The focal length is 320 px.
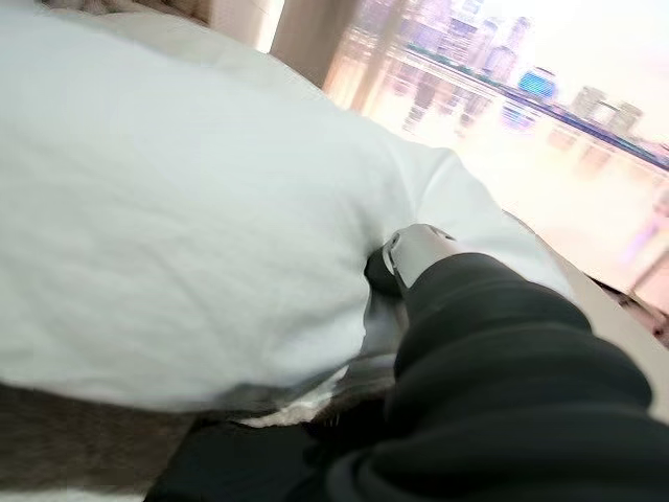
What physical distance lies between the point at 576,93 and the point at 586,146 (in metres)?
0.379

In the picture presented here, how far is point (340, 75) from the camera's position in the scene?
2617 mm

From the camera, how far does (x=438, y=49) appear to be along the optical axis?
2.317 meters

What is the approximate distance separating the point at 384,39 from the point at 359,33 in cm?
19.7

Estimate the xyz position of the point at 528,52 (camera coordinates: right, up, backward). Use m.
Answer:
(1.297, 1.328, -2.155)

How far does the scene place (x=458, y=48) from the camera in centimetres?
227.6

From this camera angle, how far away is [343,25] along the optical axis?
2.422 meters

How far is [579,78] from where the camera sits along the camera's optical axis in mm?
2124

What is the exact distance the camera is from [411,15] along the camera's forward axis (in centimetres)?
228.1

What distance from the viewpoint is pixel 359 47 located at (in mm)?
2478

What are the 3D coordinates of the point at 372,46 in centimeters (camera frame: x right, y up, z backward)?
(30.2, 155.4, -244.4)

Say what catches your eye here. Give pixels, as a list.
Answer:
- pillow (179, 231)

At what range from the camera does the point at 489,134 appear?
2470 millimetres

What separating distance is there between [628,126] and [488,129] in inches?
33.45

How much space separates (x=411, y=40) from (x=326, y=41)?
0.632 meters
